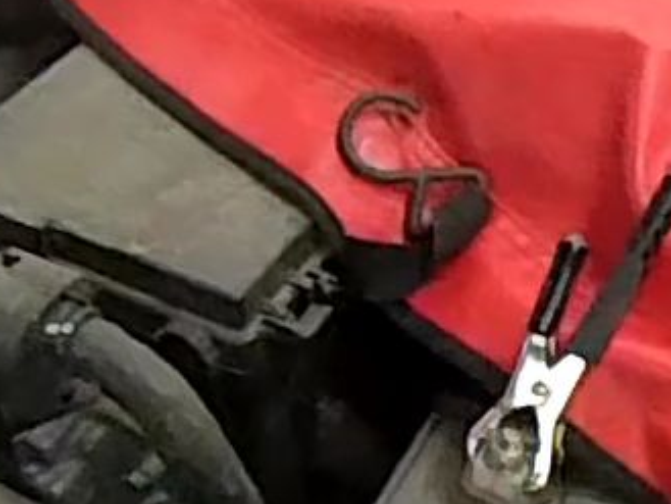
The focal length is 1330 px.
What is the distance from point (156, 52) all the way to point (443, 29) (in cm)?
11.9

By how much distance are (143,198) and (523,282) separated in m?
0.133

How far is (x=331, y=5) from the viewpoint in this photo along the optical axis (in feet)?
1.668

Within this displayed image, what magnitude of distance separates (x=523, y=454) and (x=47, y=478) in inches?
6.40

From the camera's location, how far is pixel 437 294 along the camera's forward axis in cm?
44.5

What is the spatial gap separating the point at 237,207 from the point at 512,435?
12.8 cm

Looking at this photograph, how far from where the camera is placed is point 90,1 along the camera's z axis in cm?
54.4

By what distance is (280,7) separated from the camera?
522mm

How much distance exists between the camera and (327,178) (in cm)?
46.2

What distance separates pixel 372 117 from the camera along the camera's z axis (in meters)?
0.476

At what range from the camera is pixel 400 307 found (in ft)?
1.475

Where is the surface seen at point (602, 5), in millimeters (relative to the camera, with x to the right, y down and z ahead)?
(91, -84, 454)

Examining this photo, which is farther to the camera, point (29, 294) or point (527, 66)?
point (527, 66)

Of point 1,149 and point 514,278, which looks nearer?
point 514,278

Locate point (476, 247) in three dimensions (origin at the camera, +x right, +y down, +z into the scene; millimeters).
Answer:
(48, -1, 448)

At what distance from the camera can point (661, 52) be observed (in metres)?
0.431

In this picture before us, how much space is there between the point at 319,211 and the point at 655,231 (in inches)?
4.99

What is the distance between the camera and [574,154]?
44.8 centimetres

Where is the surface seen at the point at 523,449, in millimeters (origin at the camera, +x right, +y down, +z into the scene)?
(55, 58, 388)

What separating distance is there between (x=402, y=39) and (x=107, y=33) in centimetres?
12.6

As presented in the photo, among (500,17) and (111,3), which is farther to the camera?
(111,3)

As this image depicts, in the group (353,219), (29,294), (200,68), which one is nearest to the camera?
(29,294)

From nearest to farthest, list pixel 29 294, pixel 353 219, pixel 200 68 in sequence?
pixel 29 294
pixel 353 219
pixel 200 68
